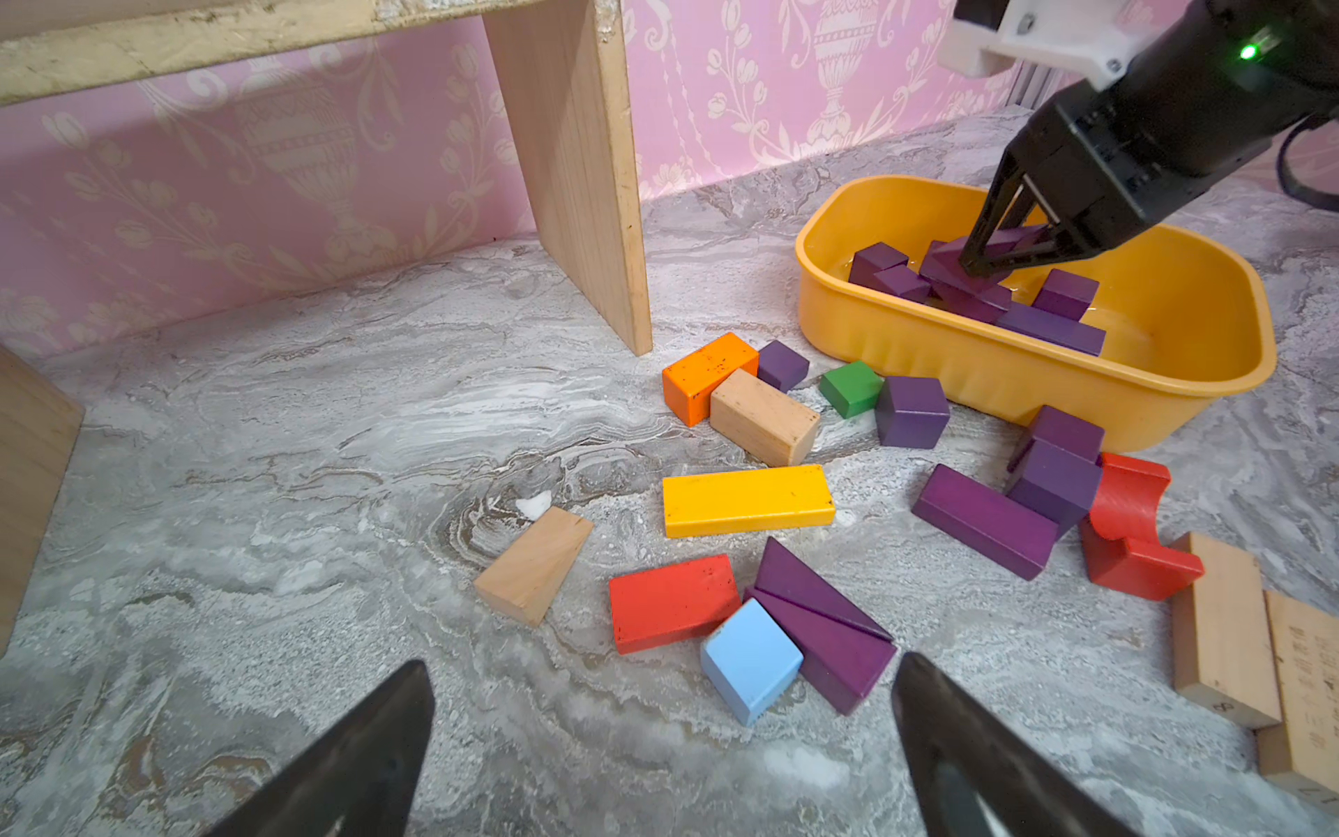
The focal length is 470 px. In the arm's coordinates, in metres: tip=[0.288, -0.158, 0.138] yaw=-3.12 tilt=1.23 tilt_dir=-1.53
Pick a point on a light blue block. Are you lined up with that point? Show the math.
Light blue block: pixel (750, 655)
Going straight down, the gripper lands at: (677, 784)
Gap right in the picture ≈ 0.031 m
Gap up in the picture ≈ 0.035 m
Picture right, in the arm's axes = (cos(yaw), sin(yaw)) = (cos(-3.12), sin(-3.12)) = (-1.000, -0.022)
Picture up, in the arm's axes = (-sin(yaw), cos(yaw)) = (0.022, -1.000)
Move = gap right × picture right + gap up × picture up = 0.031 × (-1.000, -0.022) + 0.035 × (0.022, -1.000) = (-0.030, -0.036) m
Target = tip + move = (0.288, -0.158) + (-0.030, -0.036) = (0.258, -0.194) m
Length of the move = √((-0.030)² + (-0.036)²) = 0.047 m
Lined up (within 0.02 m)? 0.047 ≥ 0.02, so no
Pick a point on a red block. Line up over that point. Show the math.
Red block: pixel (671, 602)
Going straight down, the gripper lands at: (677, 784)
Gap right in the picture ≈ -0.002 m
Gap up in the picture ≈ 0.063 m
Picture right, in the arm's axes = (cos(yaw), sin(yaw)) = (cos(-3.12), sin(-3.12)) = (-1.000, -0.022)
Picture up, in the arm's axes = (-sin(yaw), cos(yaw)) = (0.022, -1.000)
Move = gap right × picture right + gap up × picture up = -0.002 × (-1.000, -0.022) + 0.063 × (0.022, -1.000) = (0.003, -0.063) m
Target = tip + move = (0.288, -0.158) + (0.003, -0.063) = (0.291, -0.221) m
Length of the move = √(0.003² + (-0.063)²) = 0.063 m
Lined up before the move (within 0.02 m)? 0.063 ≥ 0.02, so no
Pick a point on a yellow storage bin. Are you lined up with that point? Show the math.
Yellow storage bin: pixel (1178, 309)
Going straight down, the gripper lands at: (677, 784)
Gap right in the picture ≈ 0.331 m
Gap up in the picture ≈ 0.227 m
Picture right, in the arm's axes = (cos(yaw), sin(yaw)) = (cos(-3.12), sin(-3.12)) = (-1.000, -0.022)
Picture up, in the arm's axes = (-sin(yaw), cos(yaw)) = (0.022, -1.000)
Move = gap right × picture right + gap up × picture up = 0.331 × (-1.000, -0.022) + 0.227 × (0.022, -1.000) = (-0.326, -0.234) m
Target = tip + move = (0.288, -0.158) + (-0.326, -0.234) = (-0.038, -0.392) m
Length of the move = √((-0.326)² + (-0.234)²) = 0.401 m
Lined up (within 0.02 m)? 0.401 ≥ 0.02, so no
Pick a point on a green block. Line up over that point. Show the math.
Green block: pixel (853, 385)
Going straight down, the gripper lands at: (677, 784)
Gap right in the picture ≈ 0.117 m
Gap up in the picture ≈ 0.192 m
Picture right, in the arm's axes = (cos(yaw), sin(yaw)) = (cos(-3.12), sin(-3.12)) = (-1.000, -0.022)
Picture up, in the arm's axes = (-sin(yaw), cos(yaw)) = (0.022, -1.000)
Move = gap right × picture right + gap up × picture up = 0.117 × (-1.000, -0.022) + 0.192 × (0.022, -1.000) = (-0.113, -0.195) m
Target = tip + move = (0.288, -0.158) + (-0.113, -0.195) = (0.175, -0.353) m
Length of the move = √((-0.113)² + (-0.195)²) = 0.225 m
Lined up before the move (within 0.02 m)? 0.225 ≥ 0.02, so no
